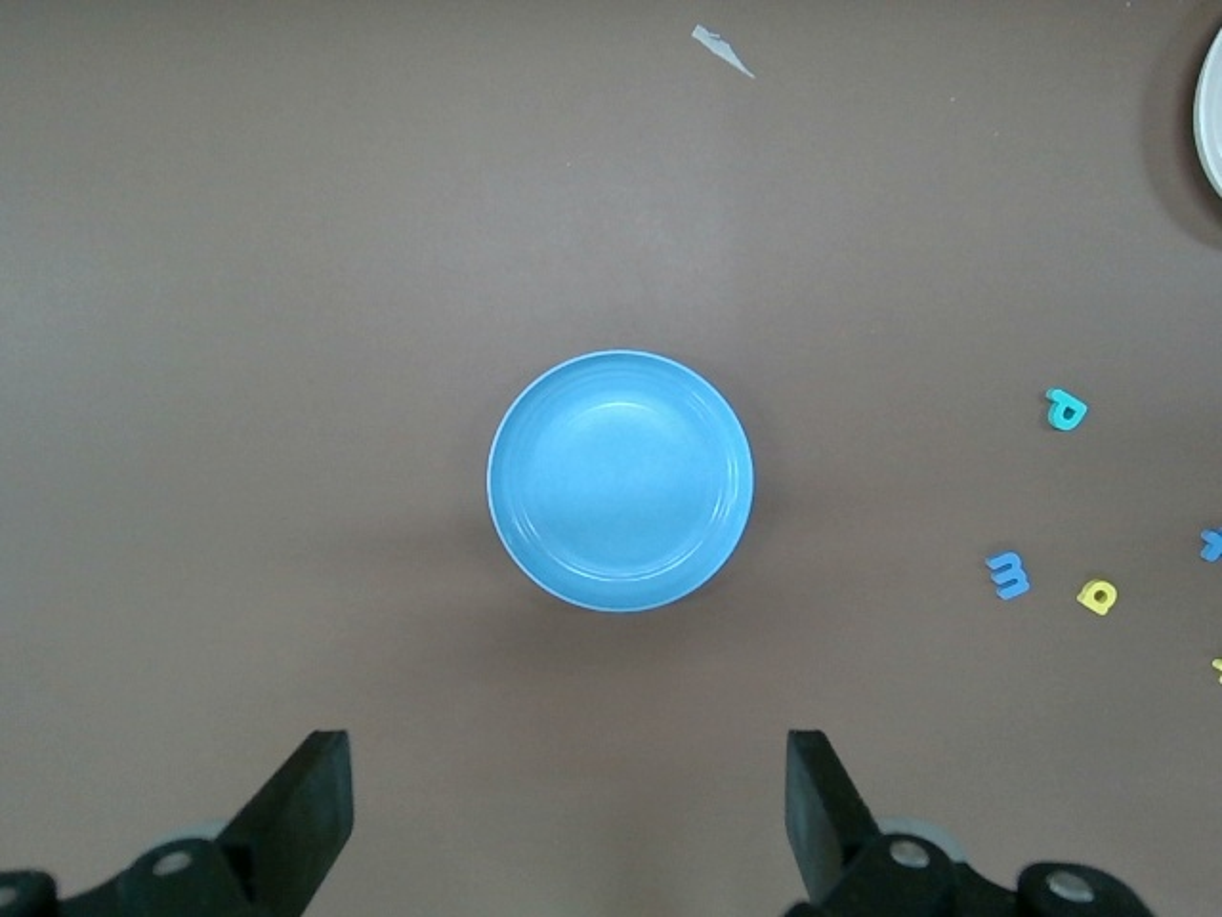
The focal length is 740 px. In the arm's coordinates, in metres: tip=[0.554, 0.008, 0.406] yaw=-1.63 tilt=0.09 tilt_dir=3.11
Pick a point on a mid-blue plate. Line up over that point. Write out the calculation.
Mid-blue plate: pixel (619, 480)
Going straight down, the gripper lands at: (601, 455)
Offset right in the image ≈ 0.013 m
Offset up in the image ≈ -0.020 m
Image right, in the arm's axes = (cos(yaw), sin(yaw)) = (cos(-1.63), sin(-1.63)) = (-0.059, -0.998)
Image up, in the arm's axes = (-sin(yaw), cos(yaw)) = (0.998, -0.059)
Move = offset right × image right + offset up × image up = 0.013 × (-0.059, -0.998) + (-0.020) × (0.998, -0.059) = (-0.021, -0.012) m
Target = tip + move = (0.554, 0.008) + (-0.021, -0.012) = (0.533, -0.004) m
Distance to move = √((-0.021)² + (-0.012)²) = 0.024 m
Lined up already (within 0.02 m)? 0.024 ≥ 0.02, so no
